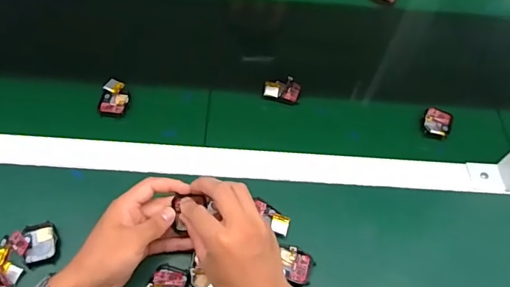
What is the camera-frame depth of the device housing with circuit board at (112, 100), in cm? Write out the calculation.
Edge pixels: (114, 79), (114, 117)
True size parallel to the image plane ≈ 5.2 cm
Apparent size = 117 - 79 = 38 px
Focal length ≈ 430 px
Depth = focal length * true size / apparent size = 430 * 5.2 / 38 = 58.8 cm
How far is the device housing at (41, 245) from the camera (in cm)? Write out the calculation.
Edge pixels: (41, 223), (41, 265)
True size parallel to the image plane ≈ 4.5 cm
Apparent size = 265 - 223 = 42 px
Depth = focal length * true size / apparent size = 430 * 4.5 / 42 = 46.1 cm
